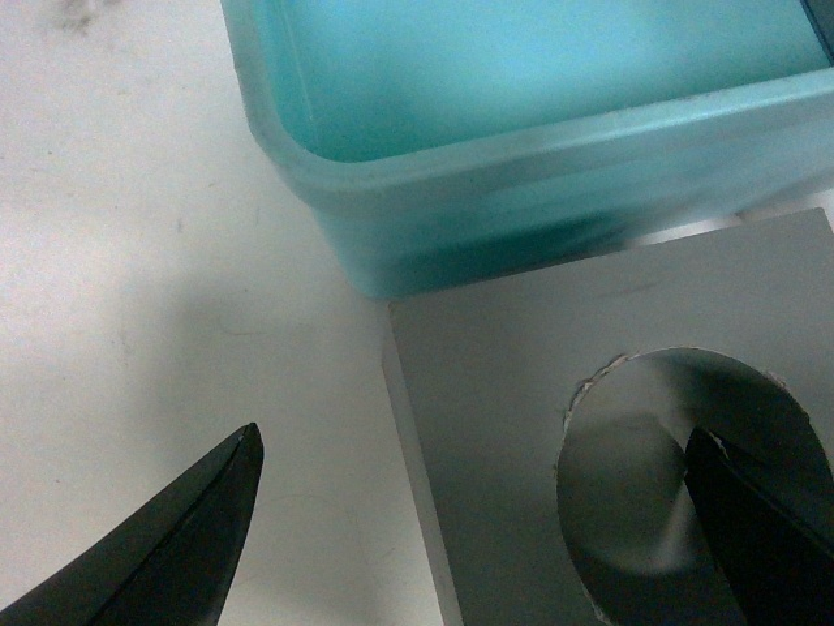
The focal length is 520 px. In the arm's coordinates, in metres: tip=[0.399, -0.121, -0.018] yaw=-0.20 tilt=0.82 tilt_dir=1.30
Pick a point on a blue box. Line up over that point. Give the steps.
Blue box: pixel (523, 170)
Going straight down, the gripper lands at: (461, 430)
Offset right in the picture ~ 0.005 m
Offset up in the picture ~ 0.039 m
Picture right, in the arm's axes = (cos(yaw), sin(yaw)) = (cos(-0.20), sin(-0.20)) = (0.980, -0.199)
Picture up, in the arm's axes = (-sin(yaw), cos(yaw)) = (0.199, 0.980)
Move = offset right * picture right + offset up * picture up = 0.005 * (0.980, -0.199) + 0.039 * (0.199, 0.980) = (0.013, 0.037) m
Goal = tip + move = (0.399, -0.121) + (0.013, 0.037) = (0.412, -0.084) m
Length of the move = sqrt(0.013**2 + 0.037**2) = 0.039 m
Already lined up (within 0.02 m)? 0.039 >= 0.02, so no
